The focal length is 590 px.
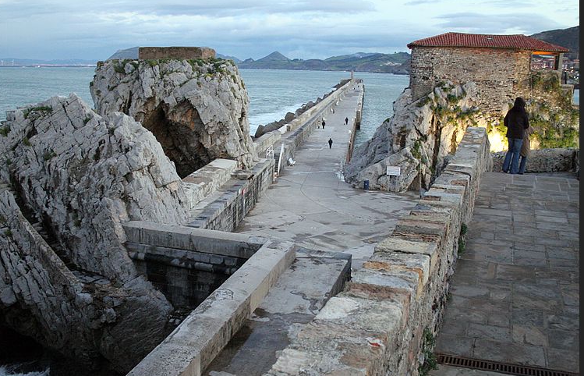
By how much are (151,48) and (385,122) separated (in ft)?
40.7

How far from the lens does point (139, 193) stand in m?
8.76

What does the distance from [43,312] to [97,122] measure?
10.2 ft

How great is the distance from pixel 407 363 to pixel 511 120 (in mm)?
8491

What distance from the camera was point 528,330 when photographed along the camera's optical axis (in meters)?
4.92

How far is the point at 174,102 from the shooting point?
14.4 m

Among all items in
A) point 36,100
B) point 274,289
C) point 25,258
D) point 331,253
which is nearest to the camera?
point 274,289

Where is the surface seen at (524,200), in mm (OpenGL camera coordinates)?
(3331, -174, -8564)

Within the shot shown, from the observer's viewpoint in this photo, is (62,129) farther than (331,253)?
Yes

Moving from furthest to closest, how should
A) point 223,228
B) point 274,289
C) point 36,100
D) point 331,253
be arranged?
point 36,100, point 223,228, point 331,253, point 274,289

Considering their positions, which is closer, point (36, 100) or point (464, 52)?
point (464, 52)

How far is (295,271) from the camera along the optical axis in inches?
267

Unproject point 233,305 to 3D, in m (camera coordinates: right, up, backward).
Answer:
(-0.52, -1.04, -5.20)

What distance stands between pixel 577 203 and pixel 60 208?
7.59 metres

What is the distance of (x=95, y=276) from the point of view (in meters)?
8.54

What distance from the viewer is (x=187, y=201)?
33.9 ft

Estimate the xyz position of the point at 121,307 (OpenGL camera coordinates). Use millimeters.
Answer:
(-2413, -1691, -8206)

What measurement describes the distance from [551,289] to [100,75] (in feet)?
40.9

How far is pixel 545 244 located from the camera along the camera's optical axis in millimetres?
6764

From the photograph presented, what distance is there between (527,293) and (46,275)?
673 centimetres

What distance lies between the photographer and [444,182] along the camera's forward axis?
22.1 ft

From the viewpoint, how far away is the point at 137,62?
48.8ft

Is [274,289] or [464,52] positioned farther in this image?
[464,52]
